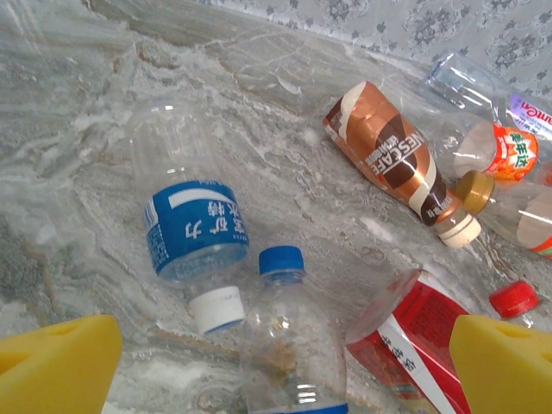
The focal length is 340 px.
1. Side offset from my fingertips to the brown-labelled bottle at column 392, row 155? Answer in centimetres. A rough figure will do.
It's 9 cm to the right.
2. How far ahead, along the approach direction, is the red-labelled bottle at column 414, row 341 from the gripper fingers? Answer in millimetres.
Roughly 71 mm.
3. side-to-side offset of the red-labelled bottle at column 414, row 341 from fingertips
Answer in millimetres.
74 mm to the right, more or less.
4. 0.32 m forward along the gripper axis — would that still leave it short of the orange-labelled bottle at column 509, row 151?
No.
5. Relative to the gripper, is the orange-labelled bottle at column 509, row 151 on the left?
No.
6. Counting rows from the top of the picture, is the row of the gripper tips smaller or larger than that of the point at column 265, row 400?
The row number is smaller for the gripper tips.
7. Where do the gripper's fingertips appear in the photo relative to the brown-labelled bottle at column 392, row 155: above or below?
The gripper's fingertips appear below the brown-labelled bottle at column 392, row 155 in the photo.
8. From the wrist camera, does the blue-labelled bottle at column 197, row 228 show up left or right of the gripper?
Should be left.
